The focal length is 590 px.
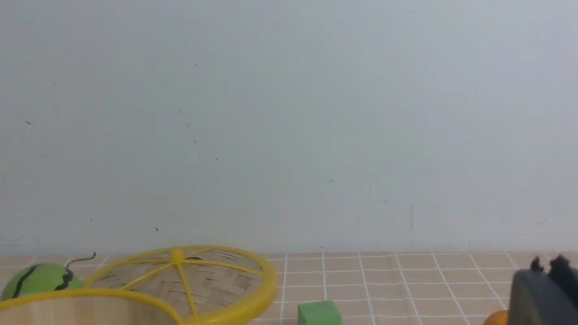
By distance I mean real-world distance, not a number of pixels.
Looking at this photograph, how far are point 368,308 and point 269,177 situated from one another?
0.230 metres

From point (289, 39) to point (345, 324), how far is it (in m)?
0.344

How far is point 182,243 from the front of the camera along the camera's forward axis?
826 millimetres

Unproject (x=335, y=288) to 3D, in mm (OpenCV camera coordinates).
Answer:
(56, 152, 700)

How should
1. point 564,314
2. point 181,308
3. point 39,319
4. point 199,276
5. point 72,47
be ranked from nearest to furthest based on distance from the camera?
point 564,314
point 39,319
point 181,308
point 199,276
point 72,47

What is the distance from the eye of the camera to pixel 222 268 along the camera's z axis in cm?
69.2

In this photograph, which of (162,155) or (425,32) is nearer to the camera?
(425,32)

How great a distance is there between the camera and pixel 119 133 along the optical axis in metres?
0.777

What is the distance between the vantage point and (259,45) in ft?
2.388

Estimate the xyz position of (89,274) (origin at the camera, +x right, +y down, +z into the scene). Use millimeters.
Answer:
(-250, 141, 752)

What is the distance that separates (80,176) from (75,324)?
0.279 meters

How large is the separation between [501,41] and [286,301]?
1.327 ft

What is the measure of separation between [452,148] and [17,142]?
56.8 cm

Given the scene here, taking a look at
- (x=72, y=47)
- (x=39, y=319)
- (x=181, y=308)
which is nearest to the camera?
(x=39, y=319)

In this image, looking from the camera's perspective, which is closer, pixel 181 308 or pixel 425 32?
pixel 181 308

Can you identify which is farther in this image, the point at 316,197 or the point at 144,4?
the point at 316,197

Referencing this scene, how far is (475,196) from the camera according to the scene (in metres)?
0.773

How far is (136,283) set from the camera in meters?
0.652

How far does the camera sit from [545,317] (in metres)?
0.089

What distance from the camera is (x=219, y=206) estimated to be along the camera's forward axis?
804mm

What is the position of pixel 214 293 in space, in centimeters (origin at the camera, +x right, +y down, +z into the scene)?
(-8.0, 14.3, 64.2)

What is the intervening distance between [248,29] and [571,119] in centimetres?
42.0

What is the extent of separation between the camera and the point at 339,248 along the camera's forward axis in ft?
2.661
